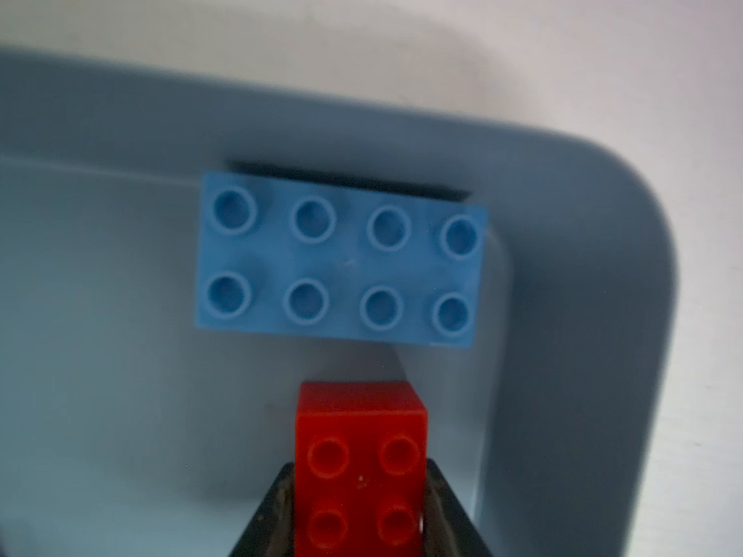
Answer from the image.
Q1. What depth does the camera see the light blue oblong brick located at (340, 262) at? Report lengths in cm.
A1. around 7.2 centimetres

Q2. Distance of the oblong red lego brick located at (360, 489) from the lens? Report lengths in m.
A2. around 0.080 metres

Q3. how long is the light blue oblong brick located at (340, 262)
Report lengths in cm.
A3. around 6.2 centimetres

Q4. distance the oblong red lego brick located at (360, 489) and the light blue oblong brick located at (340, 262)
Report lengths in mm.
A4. around 51 millimetres

